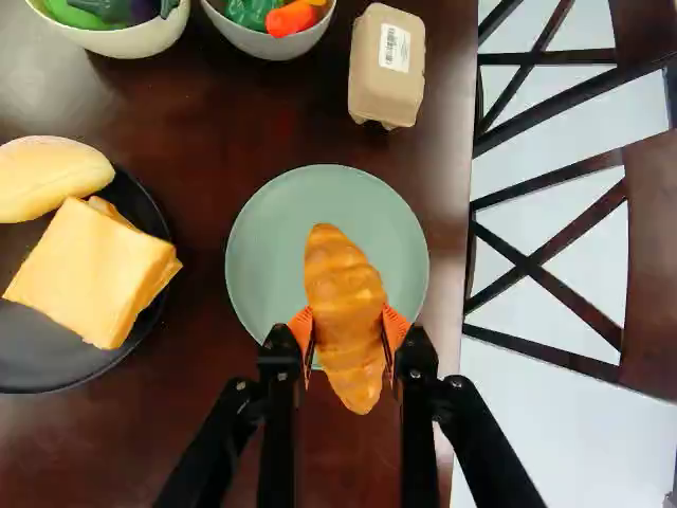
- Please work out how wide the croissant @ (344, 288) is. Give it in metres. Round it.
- 0.05 m
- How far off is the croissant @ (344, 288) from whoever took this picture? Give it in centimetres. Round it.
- Maybe 17 cm.
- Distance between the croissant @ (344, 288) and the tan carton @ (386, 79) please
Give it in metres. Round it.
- Around 0.27 m.
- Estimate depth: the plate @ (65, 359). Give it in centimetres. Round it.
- Somewhere near 25 cm.
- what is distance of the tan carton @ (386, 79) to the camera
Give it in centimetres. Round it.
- It's 30 cm away.
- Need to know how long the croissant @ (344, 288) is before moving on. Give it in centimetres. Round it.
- I'd put the croissant @ (344, 288) at 13 cm.
